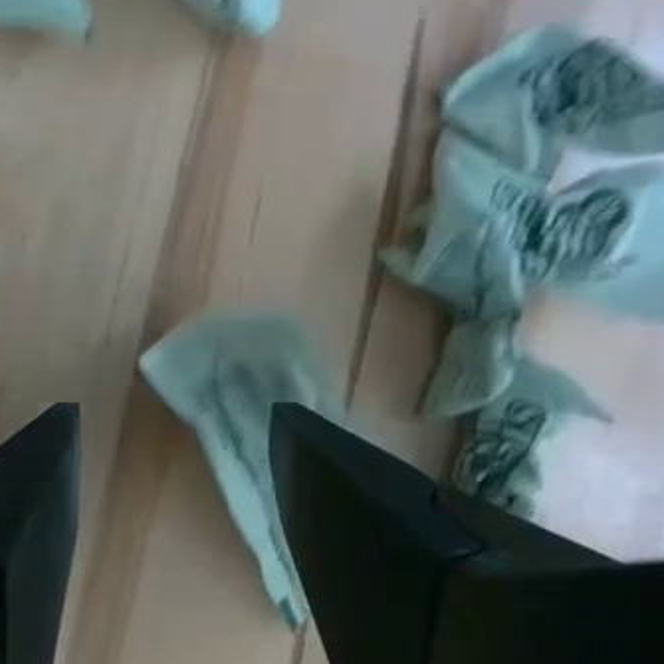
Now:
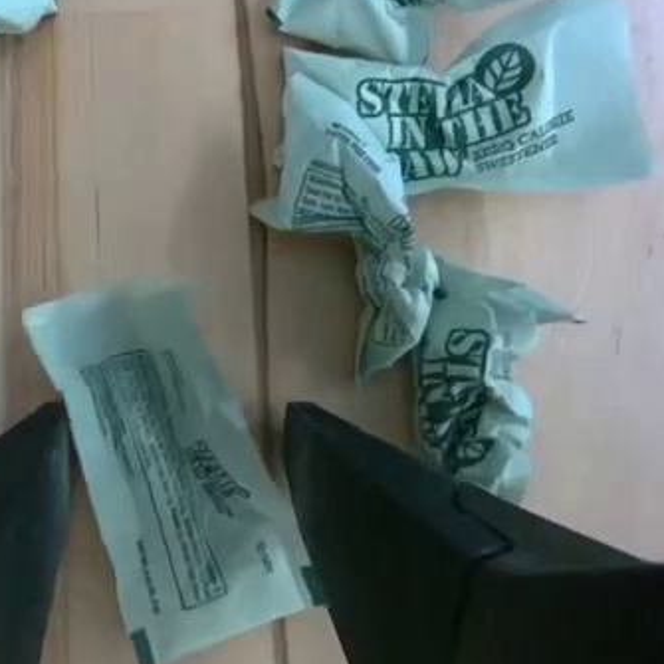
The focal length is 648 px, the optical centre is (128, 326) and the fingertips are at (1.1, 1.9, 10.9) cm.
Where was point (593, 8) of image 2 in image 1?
out of view
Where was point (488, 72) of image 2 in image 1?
[592, 205]
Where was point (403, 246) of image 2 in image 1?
[506, 326]
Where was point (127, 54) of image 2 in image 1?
[315, 89]
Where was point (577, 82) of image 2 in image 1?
[648, 237]
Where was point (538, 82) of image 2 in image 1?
[625, 226]
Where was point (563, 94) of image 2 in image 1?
[637, 242]
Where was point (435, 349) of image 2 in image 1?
[494, 412]
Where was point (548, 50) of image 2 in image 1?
[639, 204]
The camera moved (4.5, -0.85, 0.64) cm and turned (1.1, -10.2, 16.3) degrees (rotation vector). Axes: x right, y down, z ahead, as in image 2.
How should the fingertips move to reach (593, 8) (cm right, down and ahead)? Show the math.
In image 1: out of view, so can't triangulate
Depth ≈ 10.2 cm
Right of the camera ≈ 7.5 cm
Down from the camera ≈ -5.1 cm
Offset = (right, down, depth) − fingertips = (7.5, -5.1, 10.2) − (1.1, 1.9, 10.9) = (6.4, -7.0, -0.7) cm
Between the fingers? no
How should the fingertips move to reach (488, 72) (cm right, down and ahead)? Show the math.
In image 1: (592, 205)
Lens distortion: small
Corrected for the turn = (592, 205) rotated by (-1.1, 10.2, -16.3) degrees = (726, 38)
Parallax in x = 726 − 488 = 238 px
Pixels from centre = 726 − 128 = 598 px
Depth = (focal length × move right − pixels from centre × move ahead) / parallax = (648 × 4.5 − 598 × 0.64) / 238 = (2916 − 382.72) / 238 = 2533.28 / 238 = 10.6 cm
Right of the camera = (x − centre x) × depth / focal length = (488 − 128) × 10.6 / 648 = 5.9 cm
Down from the camera = (y − centre y) × depth / focal length = (72 − 326) × 10.6 / 648 = -4.2 cm
Offset = (right, down, depth) − fingertips = (5.9, -4.2, 10.6) − (1.1, 1.9, 10.9) = (4.8, -6.1, -0.3) cm
Between the fingers? no
